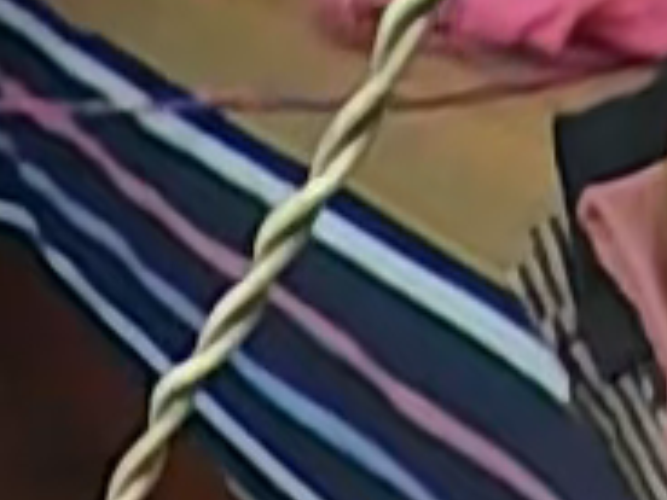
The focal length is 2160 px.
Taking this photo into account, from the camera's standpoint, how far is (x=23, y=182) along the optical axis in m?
1.131

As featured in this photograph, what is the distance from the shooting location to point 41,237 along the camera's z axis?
46.18 inches

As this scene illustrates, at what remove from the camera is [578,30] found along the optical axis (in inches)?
36.40

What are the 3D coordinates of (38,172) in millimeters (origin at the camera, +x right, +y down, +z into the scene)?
(-149, -39, 1110)

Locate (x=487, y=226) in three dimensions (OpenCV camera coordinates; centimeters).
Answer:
(7.2, -1.1, 101.0)

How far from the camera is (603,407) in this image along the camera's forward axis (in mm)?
650

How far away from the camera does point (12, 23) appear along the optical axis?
110.8 cm

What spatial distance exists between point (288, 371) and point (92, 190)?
0.235 metres

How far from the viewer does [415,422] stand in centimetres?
80.0

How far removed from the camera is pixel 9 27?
3.602 ft

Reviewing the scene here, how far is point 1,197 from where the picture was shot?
117.9 cm

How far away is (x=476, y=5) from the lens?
977 mm

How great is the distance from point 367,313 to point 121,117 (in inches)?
6.86

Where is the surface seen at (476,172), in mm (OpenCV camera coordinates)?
(65, -35, 973)
